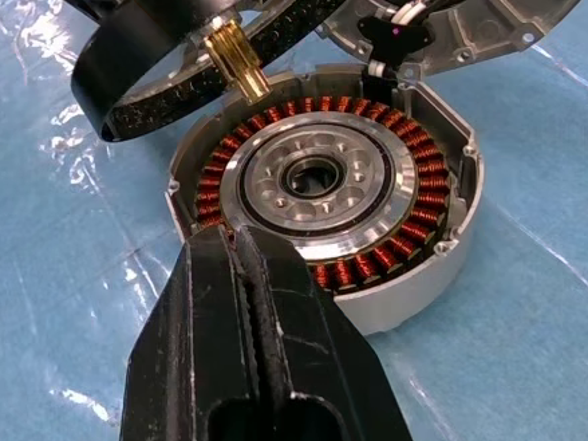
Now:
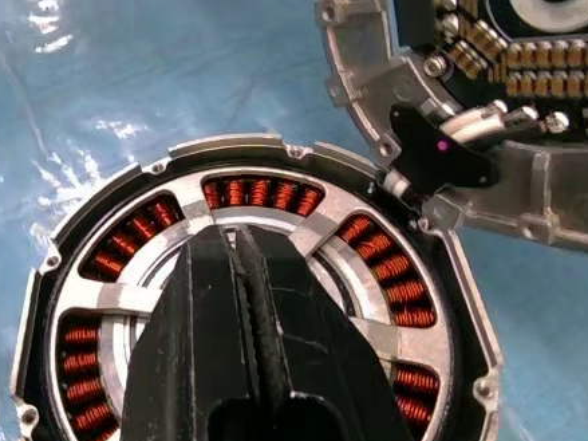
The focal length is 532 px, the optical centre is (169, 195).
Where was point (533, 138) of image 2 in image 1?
[444, 6]
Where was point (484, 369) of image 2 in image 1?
[465, 141]
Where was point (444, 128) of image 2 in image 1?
[393, 20]
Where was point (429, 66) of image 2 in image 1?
out of view
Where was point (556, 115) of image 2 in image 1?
out of view
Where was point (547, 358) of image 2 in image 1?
[512, 155]
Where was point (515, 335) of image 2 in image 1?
[488, 149]
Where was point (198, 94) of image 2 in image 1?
hidden
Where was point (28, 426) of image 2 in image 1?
hidden
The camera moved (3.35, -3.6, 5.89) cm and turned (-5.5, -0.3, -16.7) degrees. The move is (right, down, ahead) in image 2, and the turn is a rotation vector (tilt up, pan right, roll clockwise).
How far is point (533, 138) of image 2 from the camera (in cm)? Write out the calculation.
In image 1: (444, 6)
Lens distortion: small
Corrected for the turn = (444, 6) rotated by (5.5, 0.3, 16.7) degrees = (508, 39)
Parallax in y = 39 - 138 = -99 px
Pixels from centre = 39 - 195 = -156 px
Depth = (focal length · move down - pixels from centre · move ahead) / parallax = (532 · (-3.6) - (-156) · 5.89) / (-99) = (-1915.2 - (-918.84)) / (-99) = -996.36 / (-99) = 10.1 cm
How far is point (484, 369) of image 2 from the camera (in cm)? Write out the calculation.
In image 1: (465, 141)
Lens distortion: small
Corrected for the turn = (465, 141) rotated by (5.5, 0.3, 16.7) degrees = (481, 179)
Parallax in y = 179 - 369 = -190 px
Pixels from centre = 179 - 195 = -16 px
Depth = (focal length · move down - pixels from centre · move ahead) / parallax = (532 · (-3.6) - (-16) · 5.89) / (-190) = (-1915.2 - (-94.24)) / (-190) = -1820.96 / (-190) = 9.6 cm
